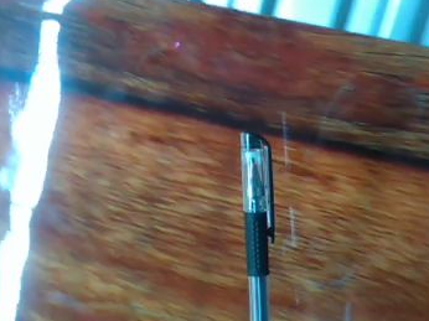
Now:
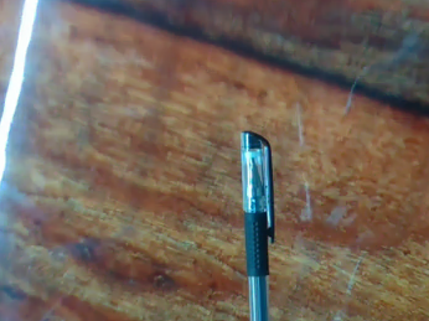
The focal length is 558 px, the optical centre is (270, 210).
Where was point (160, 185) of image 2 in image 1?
[225, 280]
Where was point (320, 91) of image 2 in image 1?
[390, 171]
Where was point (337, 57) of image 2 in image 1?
[406, 137]
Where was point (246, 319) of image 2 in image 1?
out of view
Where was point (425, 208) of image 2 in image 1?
out of view
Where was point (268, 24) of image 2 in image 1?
[331, 111]
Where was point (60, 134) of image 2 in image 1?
[116, 237]
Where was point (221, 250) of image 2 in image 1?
out of view
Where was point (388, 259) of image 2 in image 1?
out of view
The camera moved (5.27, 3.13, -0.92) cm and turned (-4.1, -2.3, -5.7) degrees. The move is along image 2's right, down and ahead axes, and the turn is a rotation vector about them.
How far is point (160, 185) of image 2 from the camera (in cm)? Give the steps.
Same point in image 1: (225, 280)
Lens distortion: small
Without the rotation = (225, 280) rotated by (4.1, 2.3, 5.7) degrees = (243, 236)
Shift in x = 243 - 160 = 83 px
Pixels from centre = 243 - 270 = -27 px
Depth = (focal length * move right - pixels from centre * move ahead) / shift = (558 * 5.27 - (-27) * (-0.92)) / 83 = (2940.66 - 24.84) / 83 = 2915.82 / 83 = 35.1 cm
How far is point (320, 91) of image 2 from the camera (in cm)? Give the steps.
Same point in image 1: (390, 171)
Lens distortion: small
Without the rotation = (390, 171) rotated by (4.1, 2.3, 5.7) degrees = (420, 144)
Shift in x = 420 - 320 = 100 px
Pixels from centre = 420 - 270 = 150 px
Depth = (focal length * move right - pixels from centre * move ahead) / shift = (558 * 5.27 - 150 * (-0.92)) / 100 = (2940.66 - (-138)) / 100 = 3078.66 / 100 = 30.8 cm
